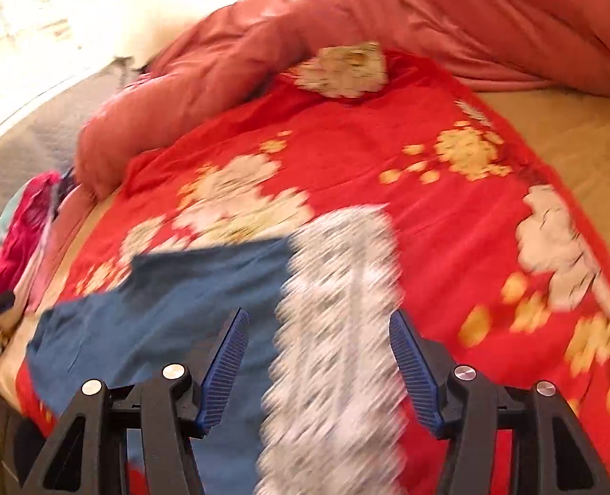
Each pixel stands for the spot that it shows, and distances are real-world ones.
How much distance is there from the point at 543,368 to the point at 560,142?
24.5 cm

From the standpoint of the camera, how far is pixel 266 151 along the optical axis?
43.9 centimetres

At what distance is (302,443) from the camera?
124mm

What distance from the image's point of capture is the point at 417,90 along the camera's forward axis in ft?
1.16

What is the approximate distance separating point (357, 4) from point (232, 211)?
427 mm

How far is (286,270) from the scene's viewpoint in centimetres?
20.5

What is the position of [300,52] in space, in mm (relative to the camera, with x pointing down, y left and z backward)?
(-372, 13, -474)

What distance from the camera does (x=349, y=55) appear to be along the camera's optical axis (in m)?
0.37

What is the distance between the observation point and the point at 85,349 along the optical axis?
271mm

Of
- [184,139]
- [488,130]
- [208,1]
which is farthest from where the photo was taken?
[208,1]

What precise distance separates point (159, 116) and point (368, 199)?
0.61 meters

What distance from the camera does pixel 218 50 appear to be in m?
0.57

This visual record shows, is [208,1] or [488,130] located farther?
[208,1]

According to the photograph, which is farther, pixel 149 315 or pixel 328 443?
pixel 149 315

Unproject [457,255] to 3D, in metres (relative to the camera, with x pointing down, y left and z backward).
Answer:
(0.006, -0.096, -0.169)

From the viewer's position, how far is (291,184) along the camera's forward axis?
33.9cm

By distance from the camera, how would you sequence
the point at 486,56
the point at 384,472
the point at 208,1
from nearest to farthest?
1. the point at 384,472
2. the point at 486,56
3. the point at 208,1

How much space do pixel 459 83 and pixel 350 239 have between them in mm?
314

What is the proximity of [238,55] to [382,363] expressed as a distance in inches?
23.12

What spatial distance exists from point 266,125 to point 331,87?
6.04 inches

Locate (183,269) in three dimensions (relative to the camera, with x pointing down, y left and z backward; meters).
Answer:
(0.023, 0.128, -0.293)

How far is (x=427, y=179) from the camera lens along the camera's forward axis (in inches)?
9.42
